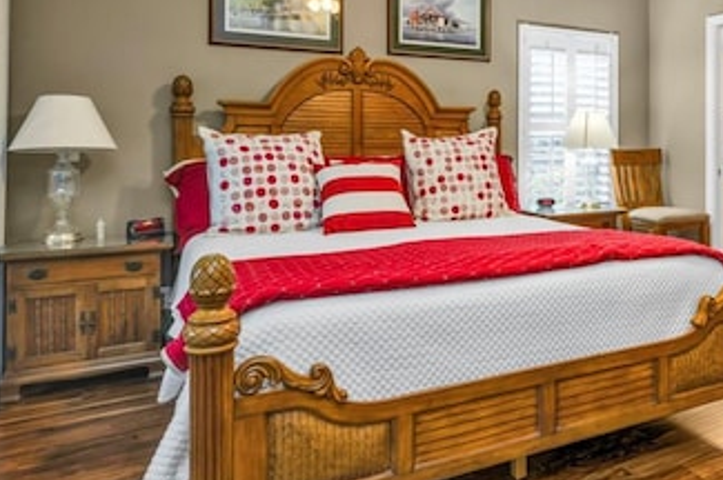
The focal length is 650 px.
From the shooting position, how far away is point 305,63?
390 cm

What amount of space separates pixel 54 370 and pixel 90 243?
60 cm

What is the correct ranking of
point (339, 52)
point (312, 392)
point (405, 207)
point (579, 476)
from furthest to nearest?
1. point (339, 52)
2. point (405, 207)
3. point (579, 476)
4. point (312, 392)

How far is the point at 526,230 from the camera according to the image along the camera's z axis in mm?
3059

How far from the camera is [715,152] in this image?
420 centimetres

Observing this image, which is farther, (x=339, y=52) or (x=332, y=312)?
(x=339, y=52)

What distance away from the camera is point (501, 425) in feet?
6.92

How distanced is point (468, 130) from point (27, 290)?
2531mm

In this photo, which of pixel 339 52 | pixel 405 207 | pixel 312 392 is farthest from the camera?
pixel 339 52

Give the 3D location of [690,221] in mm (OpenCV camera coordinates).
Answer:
(2231, -108, 4068)

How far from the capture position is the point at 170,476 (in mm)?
1919

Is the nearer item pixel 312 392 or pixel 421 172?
pixel 312 392

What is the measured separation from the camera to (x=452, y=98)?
14.0 ft

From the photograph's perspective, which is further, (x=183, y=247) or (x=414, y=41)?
(x=414, y=41)

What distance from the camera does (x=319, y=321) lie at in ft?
6.24

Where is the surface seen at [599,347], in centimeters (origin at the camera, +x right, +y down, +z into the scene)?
(82, 37, 216)

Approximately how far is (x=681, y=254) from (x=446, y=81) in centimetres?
232

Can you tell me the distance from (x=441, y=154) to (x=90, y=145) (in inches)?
66.5

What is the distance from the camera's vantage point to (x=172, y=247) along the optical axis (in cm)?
347

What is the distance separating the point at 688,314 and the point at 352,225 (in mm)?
1578

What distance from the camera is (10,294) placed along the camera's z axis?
3.27 metres

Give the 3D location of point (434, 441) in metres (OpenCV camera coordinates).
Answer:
(0.24, 0.60, 2.05)

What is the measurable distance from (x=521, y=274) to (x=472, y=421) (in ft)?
1.58
